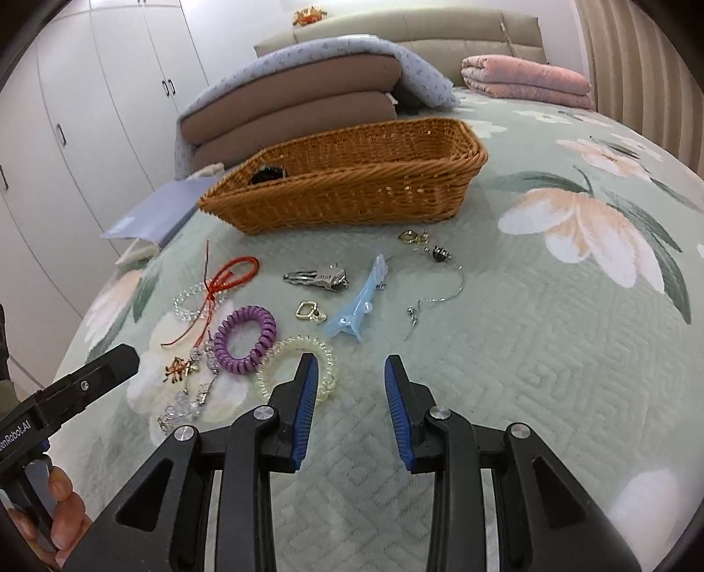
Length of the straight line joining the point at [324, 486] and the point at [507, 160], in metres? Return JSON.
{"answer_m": 0.400}
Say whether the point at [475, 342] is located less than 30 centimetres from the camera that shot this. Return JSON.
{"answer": true}
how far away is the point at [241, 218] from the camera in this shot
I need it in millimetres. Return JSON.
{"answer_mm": 257}
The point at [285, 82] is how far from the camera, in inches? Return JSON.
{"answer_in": 20.3}
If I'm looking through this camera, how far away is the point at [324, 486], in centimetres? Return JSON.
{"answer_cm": 10.2}
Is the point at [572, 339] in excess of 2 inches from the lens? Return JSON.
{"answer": true}
